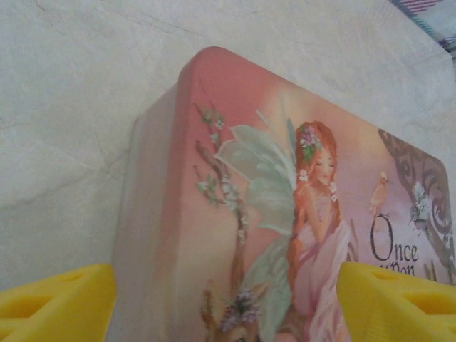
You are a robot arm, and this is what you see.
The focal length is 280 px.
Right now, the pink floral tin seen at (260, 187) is 4.0 cm from the gripper tips.
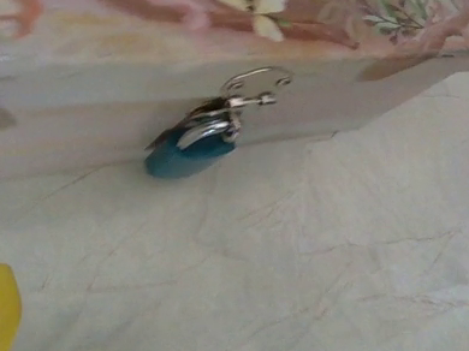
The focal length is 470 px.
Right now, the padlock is 6.7 cm from the gripper tips.
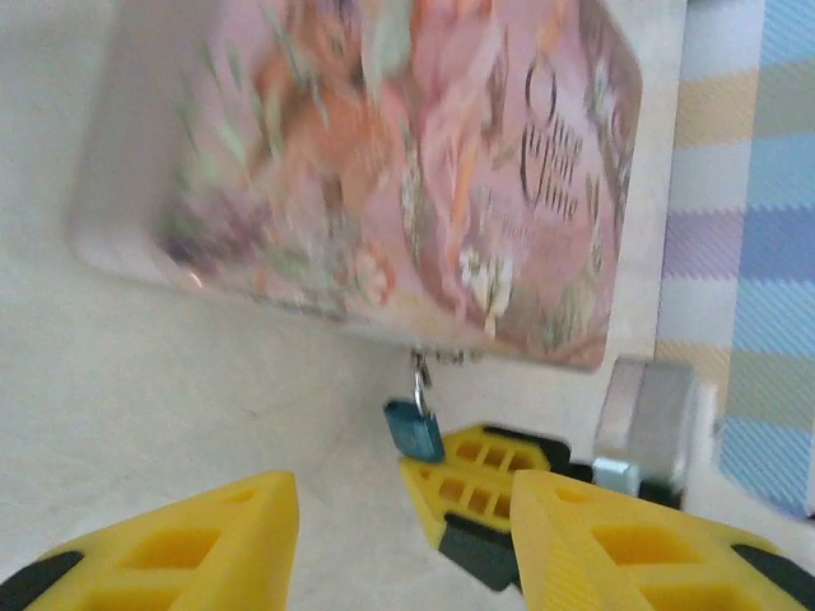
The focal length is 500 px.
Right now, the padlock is 11.4 cm from the gripper tips.
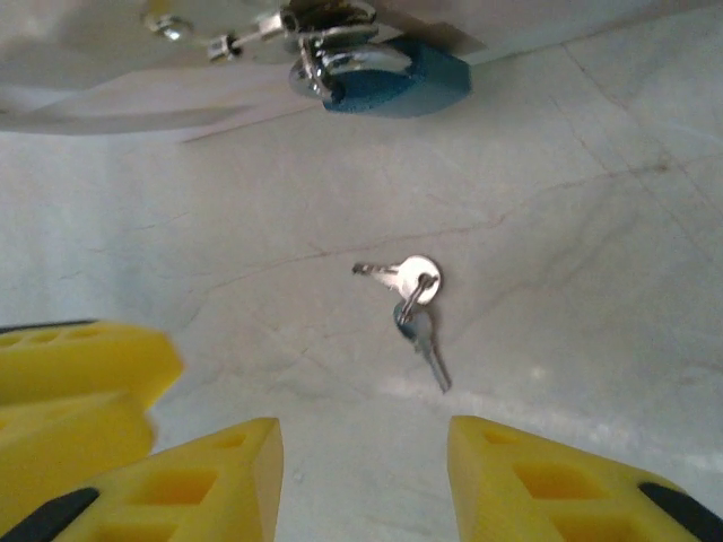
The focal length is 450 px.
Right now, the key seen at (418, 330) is 5.0 cm from the gripper tips.
